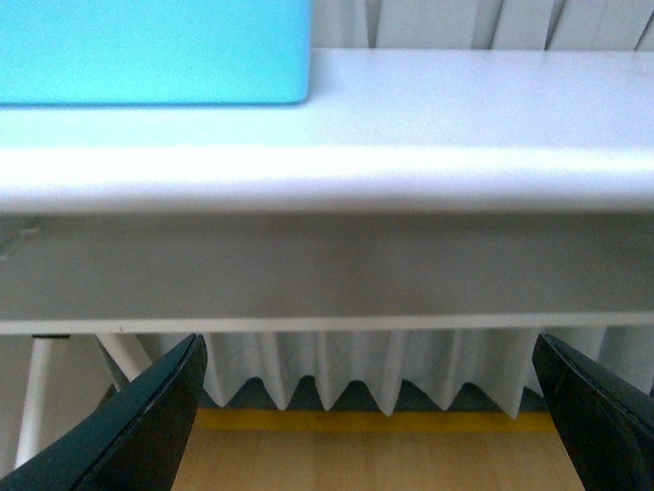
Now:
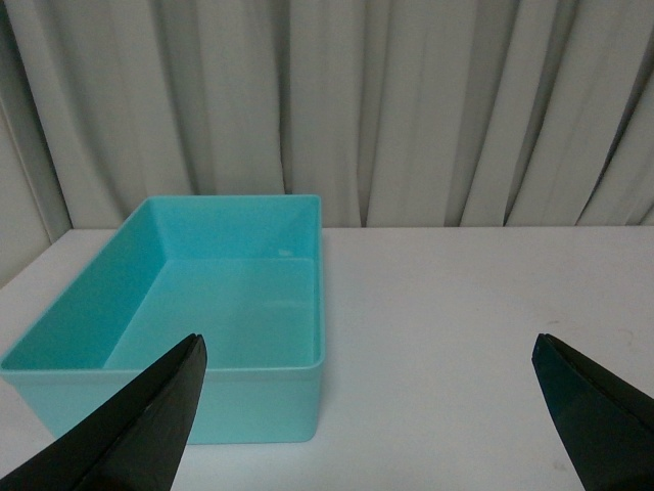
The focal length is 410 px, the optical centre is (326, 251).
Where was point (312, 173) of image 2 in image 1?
hidden
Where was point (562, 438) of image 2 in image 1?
on the gripper
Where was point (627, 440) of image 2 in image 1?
on the gripper
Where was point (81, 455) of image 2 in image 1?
on the gripper
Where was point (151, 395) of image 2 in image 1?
on the gripper
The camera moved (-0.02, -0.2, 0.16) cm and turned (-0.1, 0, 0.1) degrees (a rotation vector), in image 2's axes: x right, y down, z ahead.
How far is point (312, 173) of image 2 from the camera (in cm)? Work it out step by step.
Same point in image 1: hidden, so can't triangulate
Estimated depth ~ 61.0 cm
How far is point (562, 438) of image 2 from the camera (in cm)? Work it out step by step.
Same point in image 1: it moves with the camera, so can't triangulate
Estimated depth ~ 8.8 cm
